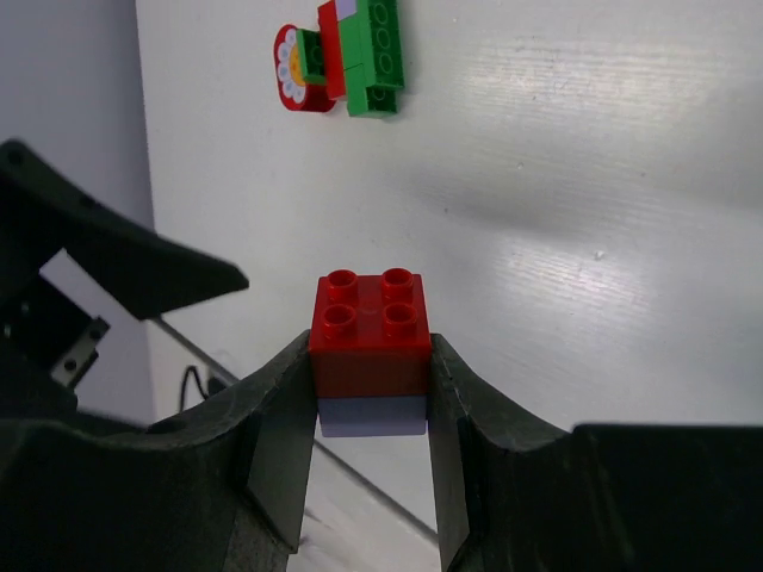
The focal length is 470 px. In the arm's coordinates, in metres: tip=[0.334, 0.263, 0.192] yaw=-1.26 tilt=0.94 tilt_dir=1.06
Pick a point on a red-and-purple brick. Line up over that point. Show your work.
Red-and-purple brick: pixel (371, 322)
Going straight down, the gripper lands at: (586, 265)
Offset right in the picture ≈ 0.010 m, ignoring height (the point only appears left of the landing spot because of the viewpoint)
Offset up in the picture ≈ 0.011 m, ignoring height (the point only appears below the landing spot because of the viewpoint)
Picture right, in the arm's axes = (cos(yaw), sin(yaw)) = (cos(-1.26), sin(-1.26)) = (0.306, -0.952)
Picture up, in the arm's axes = (-sin(yaw), cos(yaw)) = (0.952, 0.306)
Move = offset right × picture right + offset up × picture up = 0.010 × (0.306, -0.952) + 0.011 × (0.952, 0.306) = (0.014, -0.006) m
Goal = tip + move = (0.334, 0.263) + (0.014, -0.006) = (0.348, 0.257) m
Distance to move = √(0.014² + (-0.006)²) = 0.015 m
Lined up before moving (within 0.02 m)? 0.015 < 0.02, so yes
